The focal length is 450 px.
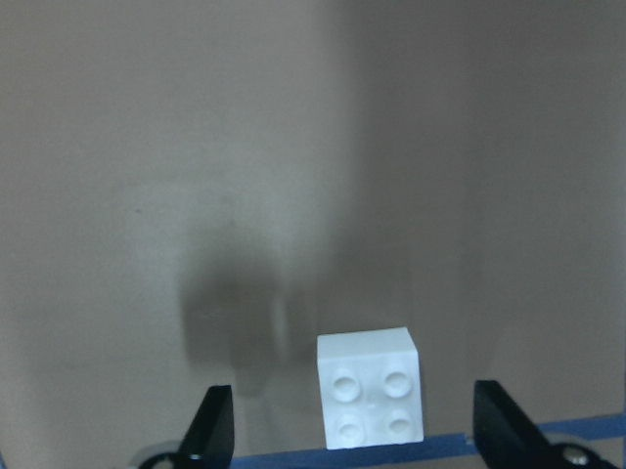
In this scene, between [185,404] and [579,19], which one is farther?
[185,404]

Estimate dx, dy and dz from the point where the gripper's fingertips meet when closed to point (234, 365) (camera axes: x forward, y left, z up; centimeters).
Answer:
(0.3, 4.2, 1.1)

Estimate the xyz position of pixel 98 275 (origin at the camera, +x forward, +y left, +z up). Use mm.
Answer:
(156, 75, -13)

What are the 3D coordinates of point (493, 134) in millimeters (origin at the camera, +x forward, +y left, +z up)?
(147, -58, 33)

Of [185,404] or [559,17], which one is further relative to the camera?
[185,404]

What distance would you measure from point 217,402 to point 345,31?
0.12 m

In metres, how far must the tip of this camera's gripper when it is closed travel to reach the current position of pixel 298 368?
0.02

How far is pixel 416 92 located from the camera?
0.14 meters

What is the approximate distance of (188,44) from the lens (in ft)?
0.46

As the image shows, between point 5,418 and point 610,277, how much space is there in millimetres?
224

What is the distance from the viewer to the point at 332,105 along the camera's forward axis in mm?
145

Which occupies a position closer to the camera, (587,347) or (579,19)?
(579,19)

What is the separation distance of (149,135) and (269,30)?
0.05m

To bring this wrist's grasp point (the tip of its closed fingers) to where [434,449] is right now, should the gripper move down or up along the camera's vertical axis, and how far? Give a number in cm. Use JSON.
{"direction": "down", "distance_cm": 2.3}

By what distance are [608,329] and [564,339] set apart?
16mm

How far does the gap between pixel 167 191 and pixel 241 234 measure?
2.8cm

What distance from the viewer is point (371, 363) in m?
0.14

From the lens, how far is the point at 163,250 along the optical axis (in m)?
0.15

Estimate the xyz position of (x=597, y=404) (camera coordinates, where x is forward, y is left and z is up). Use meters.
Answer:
(0.167, -0.104, -0.062)

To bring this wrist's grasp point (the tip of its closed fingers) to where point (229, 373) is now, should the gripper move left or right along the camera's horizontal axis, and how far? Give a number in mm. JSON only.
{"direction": "left", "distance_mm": 44}

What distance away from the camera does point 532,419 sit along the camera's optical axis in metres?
0.17

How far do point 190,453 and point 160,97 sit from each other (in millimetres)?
105

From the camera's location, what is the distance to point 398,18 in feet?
0.46

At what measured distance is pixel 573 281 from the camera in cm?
15.7

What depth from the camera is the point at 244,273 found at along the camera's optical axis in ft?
0.51
